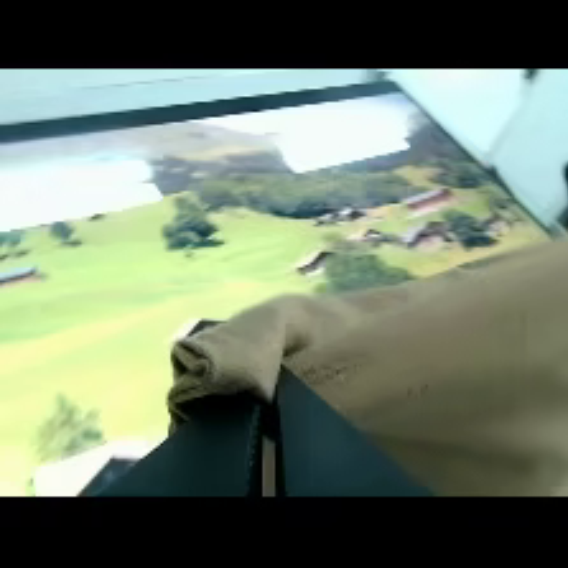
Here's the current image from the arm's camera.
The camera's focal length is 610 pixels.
* **more remote of the spot at [388, 143] and the spot at [108, 378]:** The spot at [388, 143].
* **more remote of the spot at [197, 113] and the spot at [95, 166]:** The spot at [197, 113].
* **more remote of the spot at [383, 240] and the spot at [319, 118]:** The spot at [319, 118].
* **Distance (the spot at [108, 378], the spot at [95, 166]):** 0.347 m.
* **range the spot at [388, 143] to the spot at [197, 113]:** 0.361 m.
* **the spot at [342, 194] observed depth:** 1.012 m.
